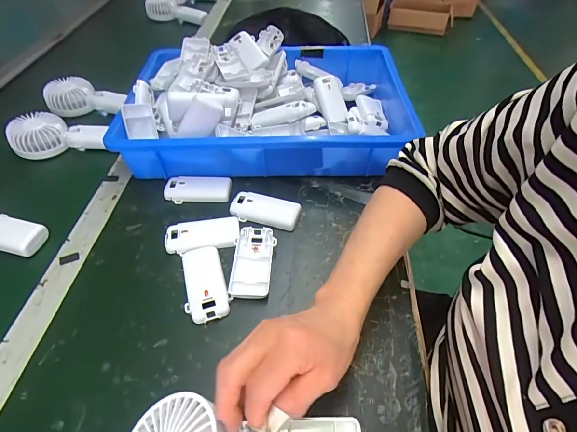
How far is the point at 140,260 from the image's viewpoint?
42.9cm

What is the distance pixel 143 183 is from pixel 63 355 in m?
0.254

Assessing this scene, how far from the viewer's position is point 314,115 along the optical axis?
1.863 feet

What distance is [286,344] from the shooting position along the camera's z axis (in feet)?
0.761

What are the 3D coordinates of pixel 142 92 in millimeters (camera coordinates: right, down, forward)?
(-232, -196, 542)

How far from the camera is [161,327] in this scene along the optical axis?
36.7 centimetres

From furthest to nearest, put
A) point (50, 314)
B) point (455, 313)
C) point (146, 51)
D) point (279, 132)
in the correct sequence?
point (146, 51)
point (279, 132)
point (50, 314)
point (455, 313)

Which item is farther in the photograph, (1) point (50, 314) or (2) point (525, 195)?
(1) point (50, 314)

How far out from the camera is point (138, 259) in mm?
431

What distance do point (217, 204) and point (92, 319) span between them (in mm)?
203

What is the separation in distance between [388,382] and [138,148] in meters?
0.413

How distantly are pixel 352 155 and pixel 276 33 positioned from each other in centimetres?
29.9

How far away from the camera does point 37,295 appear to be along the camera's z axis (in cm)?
39.5

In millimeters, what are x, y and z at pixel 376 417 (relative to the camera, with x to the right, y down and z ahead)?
(79, 181, 307)

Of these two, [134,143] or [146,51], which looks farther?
[146,51]

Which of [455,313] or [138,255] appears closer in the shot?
[455,313]

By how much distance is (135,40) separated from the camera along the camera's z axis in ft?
3.774

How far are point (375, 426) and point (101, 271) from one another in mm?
347

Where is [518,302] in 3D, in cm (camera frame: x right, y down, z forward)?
(15.5, 5.8, 23.0)

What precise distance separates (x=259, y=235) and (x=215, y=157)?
5.08 inches

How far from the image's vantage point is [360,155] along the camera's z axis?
472mm

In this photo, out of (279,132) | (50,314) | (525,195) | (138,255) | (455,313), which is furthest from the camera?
(279,132)

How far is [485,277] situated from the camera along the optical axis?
0.834 feet
